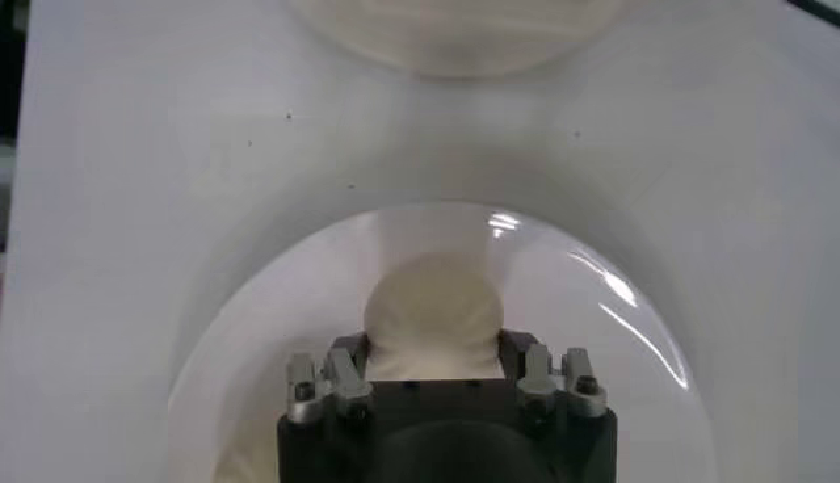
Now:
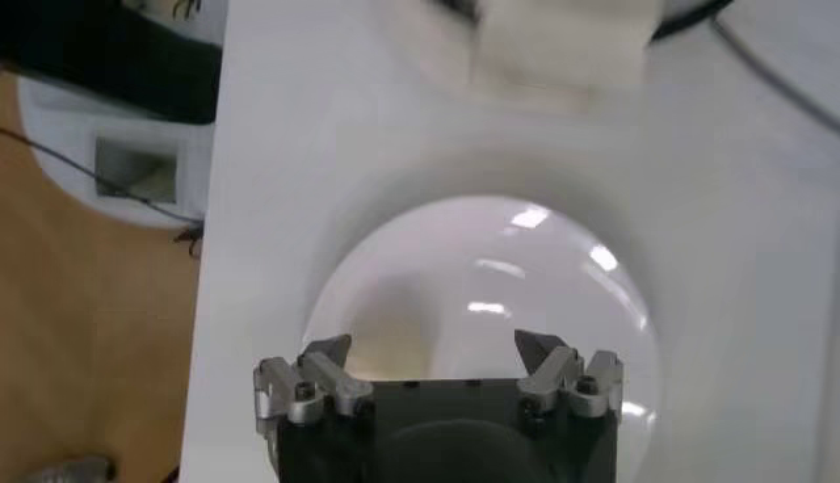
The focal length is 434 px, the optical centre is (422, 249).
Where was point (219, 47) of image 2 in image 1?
hidden
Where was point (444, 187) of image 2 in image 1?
[375, 196]
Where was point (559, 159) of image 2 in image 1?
[533, 148]
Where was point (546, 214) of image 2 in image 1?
[523, 221]
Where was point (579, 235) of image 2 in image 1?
[572, 250]
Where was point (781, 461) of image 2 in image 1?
out of view
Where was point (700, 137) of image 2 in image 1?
[715, 108]
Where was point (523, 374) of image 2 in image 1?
hidden
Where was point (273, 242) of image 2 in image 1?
[126, 293]
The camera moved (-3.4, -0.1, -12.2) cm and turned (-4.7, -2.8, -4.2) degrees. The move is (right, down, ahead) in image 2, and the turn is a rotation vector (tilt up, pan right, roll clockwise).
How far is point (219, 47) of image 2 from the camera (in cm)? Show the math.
Same point in image 1: hidden, so can't triangulate
Depth by eye ≈ 88.1 cm
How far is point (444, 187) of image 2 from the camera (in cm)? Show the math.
Same point in image 1: (375, 196)
Lens distortion: small
Without the rotation = (375, 196) rotated by (4.7, 2.8, 4.2) degrees = (401, 157)
Shift in x = 401 - 444 = -43 px
Pixels from centre = 401 - 422 = -21 px
Depth = (focal length × move right - pixels from centre × move ahead) / shift = (434 × (-3.4) - (-21) × (-12.2)) / (-43) = (-1475.6 - 256.2) / (-43) = -1731.8 / (-43) = 40.3 cm
